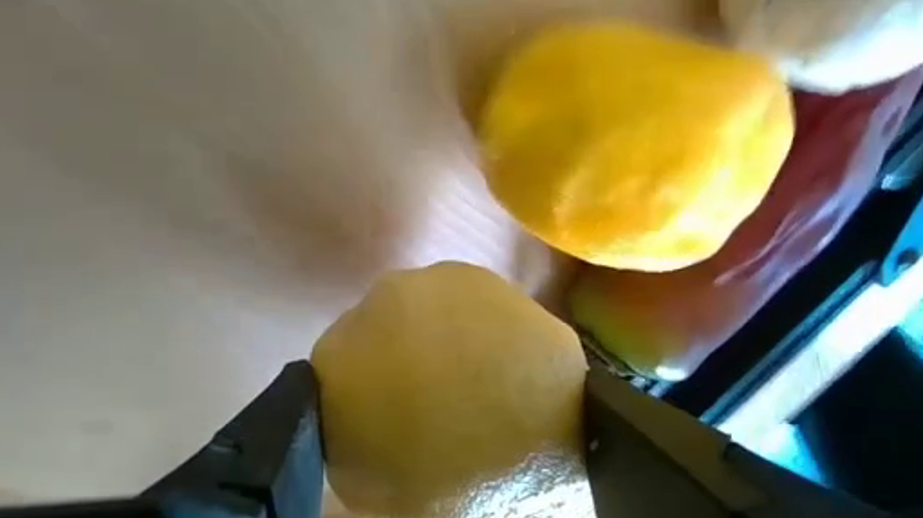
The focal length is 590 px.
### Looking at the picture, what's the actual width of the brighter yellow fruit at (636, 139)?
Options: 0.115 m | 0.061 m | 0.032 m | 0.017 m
0.061 m

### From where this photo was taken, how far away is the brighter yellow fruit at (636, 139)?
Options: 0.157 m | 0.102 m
0.102 m

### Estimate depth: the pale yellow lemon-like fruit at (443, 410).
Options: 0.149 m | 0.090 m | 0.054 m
0.090 m

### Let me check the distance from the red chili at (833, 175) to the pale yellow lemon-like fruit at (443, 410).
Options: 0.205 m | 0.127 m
0.127 m

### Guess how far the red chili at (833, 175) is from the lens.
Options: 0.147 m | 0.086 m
0.147 m

